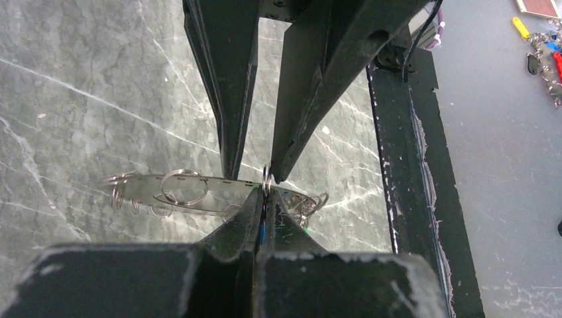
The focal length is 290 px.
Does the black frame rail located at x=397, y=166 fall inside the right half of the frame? Yes
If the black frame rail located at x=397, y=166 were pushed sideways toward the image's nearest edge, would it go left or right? Right
